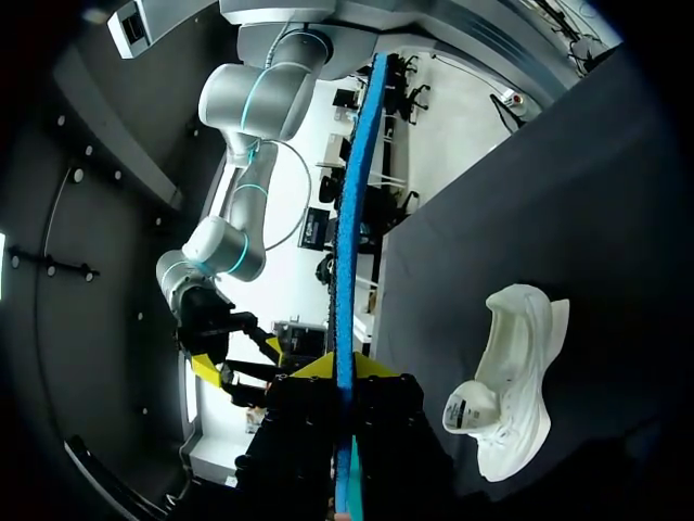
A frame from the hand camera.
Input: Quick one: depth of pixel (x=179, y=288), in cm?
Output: 30.6 cm
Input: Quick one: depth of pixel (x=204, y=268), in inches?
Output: 14.6 in
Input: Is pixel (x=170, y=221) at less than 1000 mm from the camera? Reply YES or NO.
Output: NO
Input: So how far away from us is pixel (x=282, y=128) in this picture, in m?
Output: 0.294 m
